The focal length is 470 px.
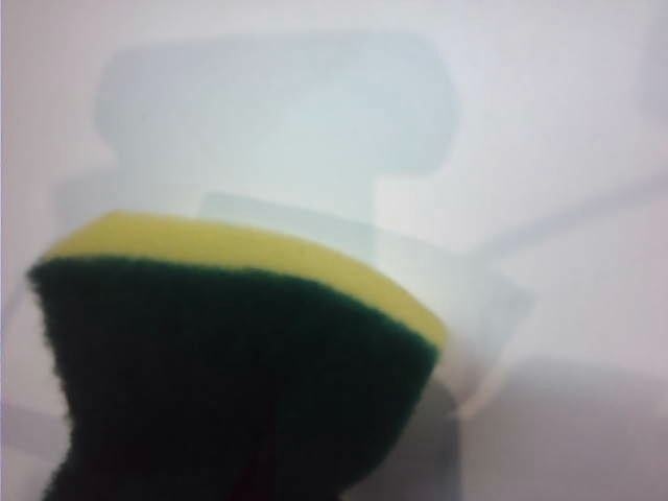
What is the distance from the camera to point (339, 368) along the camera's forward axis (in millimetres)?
82

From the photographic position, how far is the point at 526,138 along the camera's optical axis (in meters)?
0.088

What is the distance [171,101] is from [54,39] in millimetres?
41

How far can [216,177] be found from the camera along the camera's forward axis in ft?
0.361

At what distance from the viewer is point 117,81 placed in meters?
0.118

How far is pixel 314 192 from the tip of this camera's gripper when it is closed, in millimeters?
50

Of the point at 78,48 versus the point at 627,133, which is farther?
the point at 78,48

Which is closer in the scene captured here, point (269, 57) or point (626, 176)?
point (626, 176)

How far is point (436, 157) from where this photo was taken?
94 mm

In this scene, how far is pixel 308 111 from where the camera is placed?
0.102 m

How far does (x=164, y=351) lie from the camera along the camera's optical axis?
0.085 meters

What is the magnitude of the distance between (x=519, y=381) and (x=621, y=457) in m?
0.021

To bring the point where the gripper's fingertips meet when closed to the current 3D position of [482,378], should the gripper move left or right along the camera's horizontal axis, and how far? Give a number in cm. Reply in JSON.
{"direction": "right", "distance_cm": 3.7}

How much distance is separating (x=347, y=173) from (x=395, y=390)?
4.5cm

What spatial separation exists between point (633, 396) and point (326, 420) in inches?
2.16

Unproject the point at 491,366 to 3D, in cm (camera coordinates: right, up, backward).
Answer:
(2.9, -2.3, -9.3)

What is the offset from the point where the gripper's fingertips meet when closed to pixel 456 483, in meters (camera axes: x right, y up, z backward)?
(0.032, -0.010, 0.000)

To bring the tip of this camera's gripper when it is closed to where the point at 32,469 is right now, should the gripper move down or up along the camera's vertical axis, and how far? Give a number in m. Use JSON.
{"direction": "down", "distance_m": 0.026}

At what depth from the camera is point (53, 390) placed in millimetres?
130

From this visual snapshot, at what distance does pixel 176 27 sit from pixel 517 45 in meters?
0.076

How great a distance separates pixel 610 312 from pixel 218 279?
7.1 centimetres

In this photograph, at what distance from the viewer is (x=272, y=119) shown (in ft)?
0.343

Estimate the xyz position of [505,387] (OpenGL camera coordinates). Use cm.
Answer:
(3.2, -2.7, -9.2)

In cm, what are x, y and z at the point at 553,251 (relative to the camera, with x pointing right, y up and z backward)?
(3.9, 0.0, -8.8)

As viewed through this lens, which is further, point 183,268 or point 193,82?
point 193,82
